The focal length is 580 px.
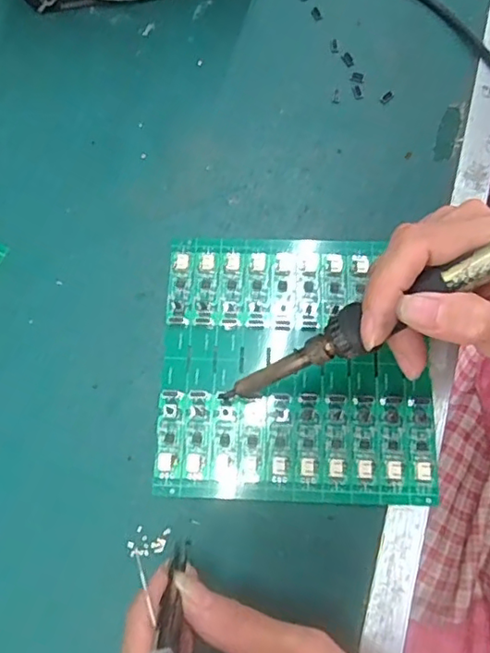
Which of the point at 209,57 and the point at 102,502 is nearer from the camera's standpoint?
the point at 102,502

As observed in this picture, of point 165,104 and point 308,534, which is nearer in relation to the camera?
point 308,534

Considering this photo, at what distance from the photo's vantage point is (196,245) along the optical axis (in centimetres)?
32.6

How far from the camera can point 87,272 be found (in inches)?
12.81

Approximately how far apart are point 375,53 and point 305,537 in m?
0.283

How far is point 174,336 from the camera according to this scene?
0.317 m

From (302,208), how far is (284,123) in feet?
0.187

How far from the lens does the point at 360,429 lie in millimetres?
303

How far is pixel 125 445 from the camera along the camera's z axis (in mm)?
306

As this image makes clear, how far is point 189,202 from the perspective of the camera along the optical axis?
1.093 ft

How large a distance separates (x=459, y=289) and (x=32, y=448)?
0.221 meters

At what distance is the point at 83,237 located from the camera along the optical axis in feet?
1.083

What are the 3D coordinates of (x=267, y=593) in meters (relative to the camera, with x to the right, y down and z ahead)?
(0.011, 0.125, 0.295)

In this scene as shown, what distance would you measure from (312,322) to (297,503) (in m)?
0.091

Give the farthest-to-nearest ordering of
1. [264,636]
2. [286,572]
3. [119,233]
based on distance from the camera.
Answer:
1. [119,233]
2. [286,572]
3. [264,636]

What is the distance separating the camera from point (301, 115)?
0.344 meters

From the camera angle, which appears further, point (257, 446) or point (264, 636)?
point (257, 446)

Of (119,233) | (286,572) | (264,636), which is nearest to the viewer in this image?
(264,636)

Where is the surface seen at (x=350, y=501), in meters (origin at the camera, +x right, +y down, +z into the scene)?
(0.052, 0.083, 0.297)

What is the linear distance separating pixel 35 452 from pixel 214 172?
0.588 ft

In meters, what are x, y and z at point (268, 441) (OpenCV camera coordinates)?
(0.012, 0.056, 0.304)

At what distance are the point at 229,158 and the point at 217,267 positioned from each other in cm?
6.9

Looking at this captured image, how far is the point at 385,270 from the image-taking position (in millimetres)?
233
